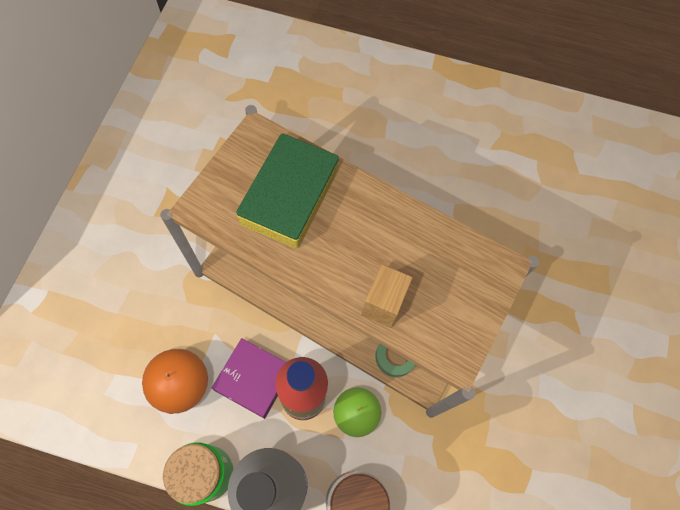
closer to viewer the block at column 386, row 296 vs the box at column 250, row 378	The block
closer to viewer pixel column 519, row 240 vs the jar at column 197, row 473	The jar at column 197, row 473
closer to viewer pixel column 406, row 183 vs the bottle at column 302, row 388	The bottle at column 302, row 388
closer to viewer pixel column 573, row 197 vs pixel column 272, row 359	Pixel column 272, row 359
